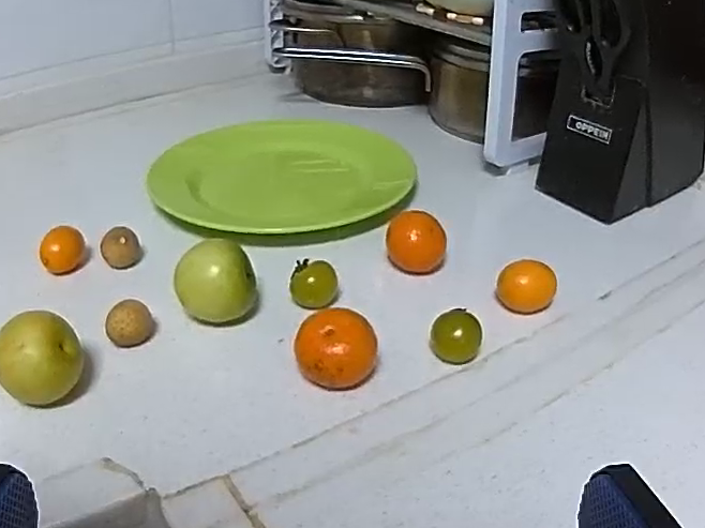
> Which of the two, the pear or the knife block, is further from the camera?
The knife block.
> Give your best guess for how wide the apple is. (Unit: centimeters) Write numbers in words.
Five centimetres.
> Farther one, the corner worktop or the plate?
The plate.
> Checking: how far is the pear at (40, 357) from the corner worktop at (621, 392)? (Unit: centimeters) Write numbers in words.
Thirty-one centimetres.
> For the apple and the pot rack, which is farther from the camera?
The pot rack.
